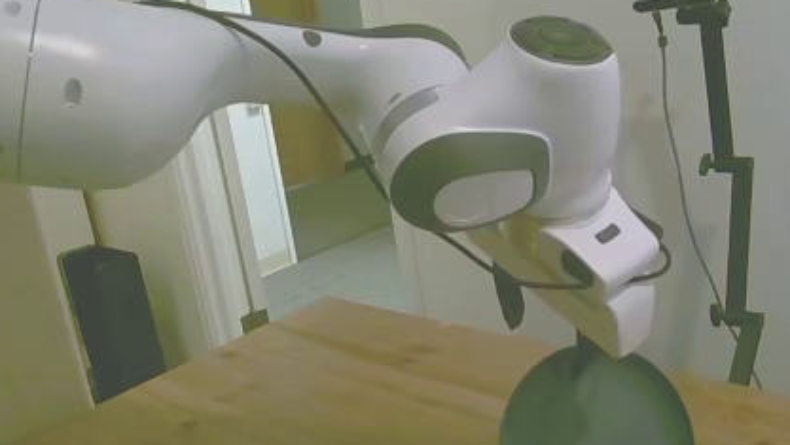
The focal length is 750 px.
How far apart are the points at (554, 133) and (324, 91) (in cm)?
17.5
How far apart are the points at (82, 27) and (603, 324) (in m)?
0.419
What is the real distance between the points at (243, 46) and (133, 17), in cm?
9.6
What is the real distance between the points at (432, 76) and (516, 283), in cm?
26.0
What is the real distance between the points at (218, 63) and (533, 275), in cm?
31.9
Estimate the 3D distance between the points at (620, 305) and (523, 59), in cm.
20.3
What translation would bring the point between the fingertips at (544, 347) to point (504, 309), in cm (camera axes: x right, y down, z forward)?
-3.8, -3.6, 0.6
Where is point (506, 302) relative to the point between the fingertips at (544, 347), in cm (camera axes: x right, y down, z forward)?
-3.7, -4.5, -0.5
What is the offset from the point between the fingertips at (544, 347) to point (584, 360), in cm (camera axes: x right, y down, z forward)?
2.6, 0.0, -6.7
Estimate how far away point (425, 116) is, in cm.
49.0
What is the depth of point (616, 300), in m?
0.558
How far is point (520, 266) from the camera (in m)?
0.655
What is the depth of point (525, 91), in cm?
48.0
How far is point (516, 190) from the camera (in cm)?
49.8
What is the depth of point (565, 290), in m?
0.613
